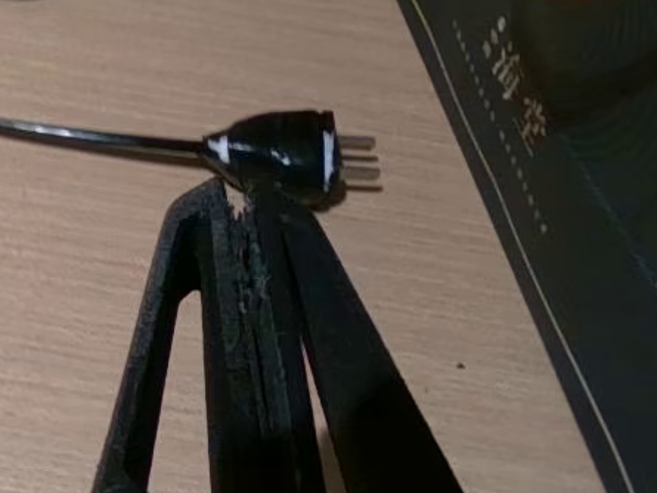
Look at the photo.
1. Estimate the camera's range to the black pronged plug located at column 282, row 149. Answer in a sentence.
The black pronged plug located at column 282, row 149 has a depth from the camera of 12.6 in.
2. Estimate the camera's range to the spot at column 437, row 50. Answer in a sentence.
The spot at column 437, row 50 has a depth from the camera of 14.8 in.
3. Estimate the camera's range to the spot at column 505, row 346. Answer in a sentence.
The spot at column 505, row 346 has a depth from the camera of 13.0 in.
